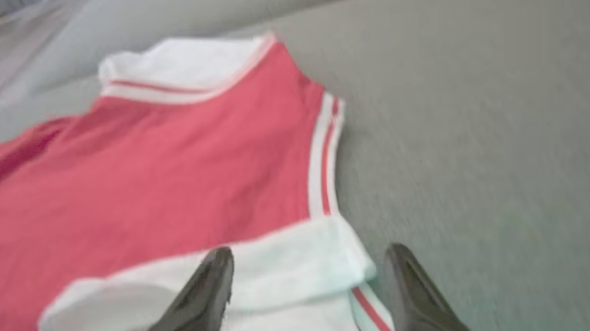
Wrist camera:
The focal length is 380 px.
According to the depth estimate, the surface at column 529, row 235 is 15.6cm from the camera.
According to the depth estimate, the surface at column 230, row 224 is 19.7cm from the camera.
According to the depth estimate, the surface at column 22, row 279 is 21.0cm from the camera.
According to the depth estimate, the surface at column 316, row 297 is 14.8cm from the camera.
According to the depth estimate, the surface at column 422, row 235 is 16.9cm from the camera.
